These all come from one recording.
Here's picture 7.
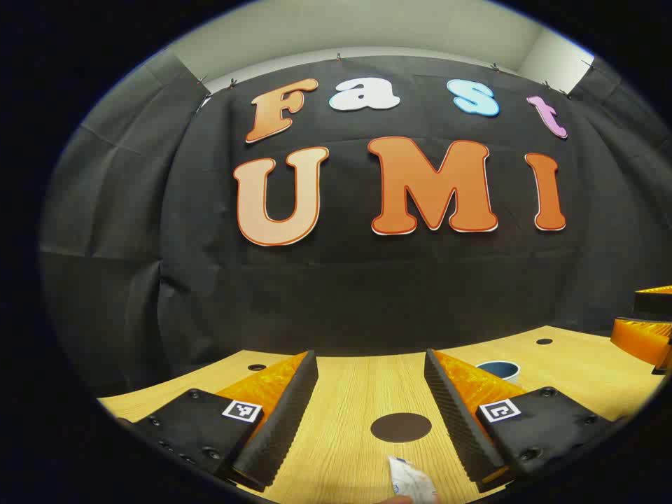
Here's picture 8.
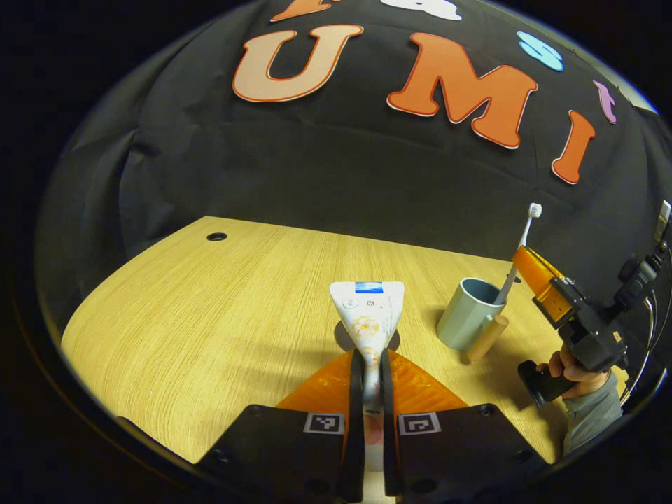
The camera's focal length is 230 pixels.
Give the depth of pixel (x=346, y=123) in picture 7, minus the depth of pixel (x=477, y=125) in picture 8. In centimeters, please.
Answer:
19.9 cm
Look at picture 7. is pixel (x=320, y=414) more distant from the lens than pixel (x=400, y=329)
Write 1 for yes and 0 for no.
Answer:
0
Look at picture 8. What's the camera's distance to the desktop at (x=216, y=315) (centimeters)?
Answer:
31.3 cm
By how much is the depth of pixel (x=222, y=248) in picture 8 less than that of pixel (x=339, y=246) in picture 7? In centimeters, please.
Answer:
9.9 cm
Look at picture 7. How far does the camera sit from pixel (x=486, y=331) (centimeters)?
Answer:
51.3 cm
